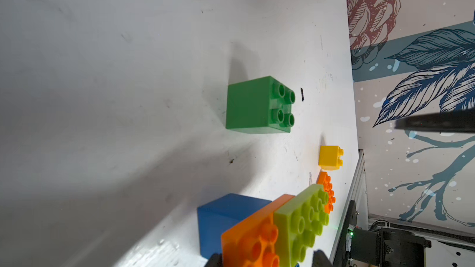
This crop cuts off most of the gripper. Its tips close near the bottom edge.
Find: distance between gripper tips and the orange brick at (250, 257). In cm, please. Tell me briefly. I'd put it at 0.8 centimeters.
Could you tell me the side and height adjustment to line the gripper up with the green brick at (261, 99) in cm? Reply in plain English. 0.3 centimeters to the left and 5.6 centimeters up to line up with the green brick at (261, 99).
How far forward is the green brick at (261, 99), measured from the fingertips along where the gripper points in cm? Tell me briefly. Around 6.8 centimeters to go.
Checking alignment with the blue brick at (226, 211): does the arm go left or right? Tell me briefly. Left, no doubt.
What distance along the pointing axis separates the jaws from the blue brick at (226, 211) in cm? Tell me briefly. Still 3.2 centimeters.
